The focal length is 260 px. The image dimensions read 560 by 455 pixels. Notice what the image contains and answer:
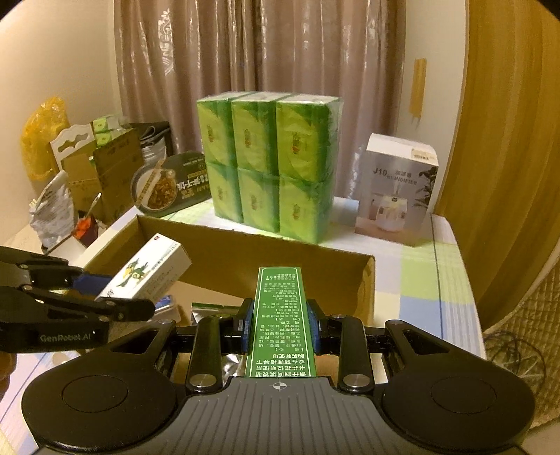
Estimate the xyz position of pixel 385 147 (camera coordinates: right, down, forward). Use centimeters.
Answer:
(18.7, -16.8, 41.3)

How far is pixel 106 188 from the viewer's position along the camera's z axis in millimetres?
1009

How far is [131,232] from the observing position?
33.4 centimetres

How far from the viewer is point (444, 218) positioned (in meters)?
0.559

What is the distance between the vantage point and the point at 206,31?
1.057 meters

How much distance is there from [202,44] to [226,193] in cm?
119.2

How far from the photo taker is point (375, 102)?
1.096m

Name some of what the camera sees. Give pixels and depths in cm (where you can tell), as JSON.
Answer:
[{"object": "white humidifier carton", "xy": [395, 196], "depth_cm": 43.3}, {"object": "narrow green medicine box", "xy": [280, 315], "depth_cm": 11.0}, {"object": "crumpled silver foil packet", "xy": [210, 310]}]

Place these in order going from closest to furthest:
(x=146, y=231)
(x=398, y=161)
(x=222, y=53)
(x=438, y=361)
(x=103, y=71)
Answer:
(x=438, y=361) < (x=146, y=231) < (x=398, y=161) < (x=222, y=53) < (x=103, y=71)

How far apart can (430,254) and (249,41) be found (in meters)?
1.272

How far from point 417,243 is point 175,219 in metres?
0.524

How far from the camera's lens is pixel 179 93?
1326 millimetres

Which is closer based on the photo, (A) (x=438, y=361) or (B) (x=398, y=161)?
(A) (x=438, y=361)

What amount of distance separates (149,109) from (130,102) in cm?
18.7

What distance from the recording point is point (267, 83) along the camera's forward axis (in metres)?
1.176

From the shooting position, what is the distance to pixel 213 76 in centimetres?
122.9

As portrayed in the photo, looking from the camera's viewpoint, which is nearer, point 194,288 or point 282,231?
point 194,288

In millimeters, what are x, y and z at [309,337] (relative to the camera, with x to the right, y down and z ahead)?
(12, 37, 98)
